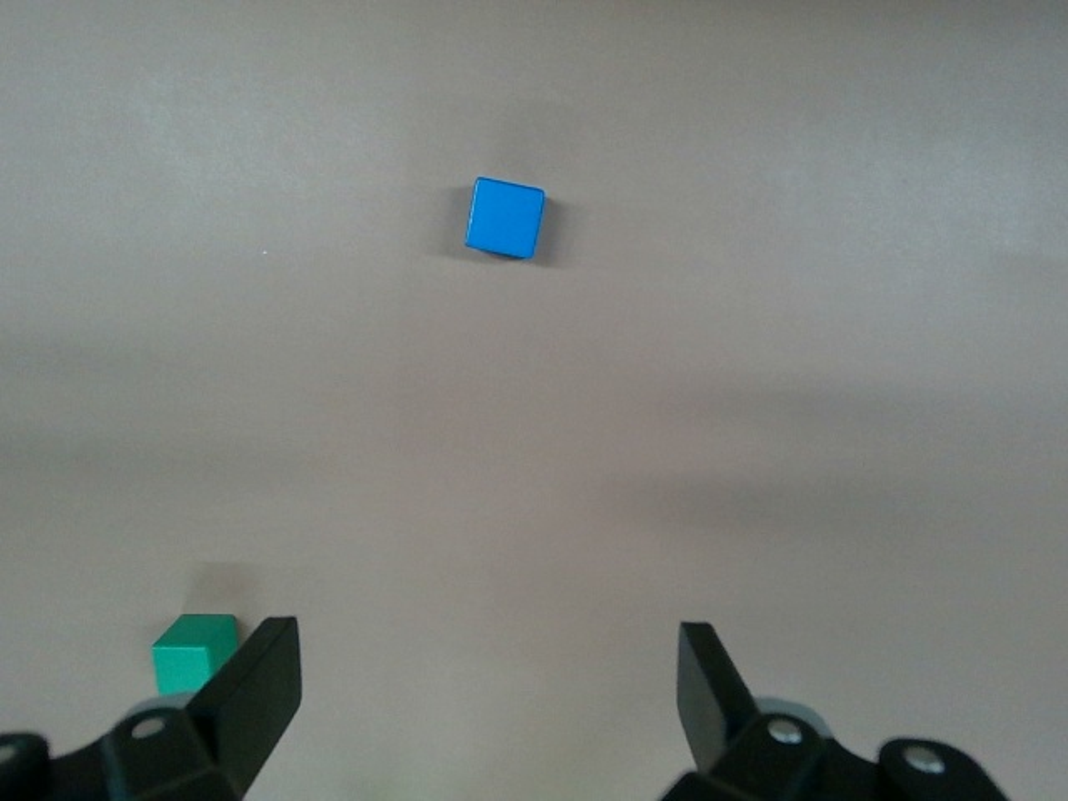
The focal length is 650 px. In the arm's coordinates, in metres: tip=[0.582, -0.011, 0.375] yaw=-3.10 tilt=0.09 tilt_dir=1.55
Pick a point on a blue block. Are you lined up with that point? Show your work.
Blue block: at (506, 209)
Going straight down, the gripper lands at: (522, 379)
Offset right in the picture: about -0.009 m
Offset up in the picture: about 0.131 m
Picture right, in the arm's axes = (cos(yaw), sin(yaw)) = (cos(-3.10), sin(-3.10)) = (-0.999, -0.042)
Picture up, in the arm's axes = (-sin(yaw), cos(yaw)) = (0.042, -0.999)
Move = offset right * picture right + offset up * picture up = -0.009 * (-0.999, -0.042) + 0.131 * (0.042, -0.999) = (0.014, -0.130) m
New position = tip + move = (0.582, -0.011) + (0.014, -0.130) = (0.596, -0.141) m
Length of the move = sqrt(0.014^2 + (-0.130)^2) = 0.131 m
Lined up (within 0.02 m)? 0.131 >= 0.02, so no
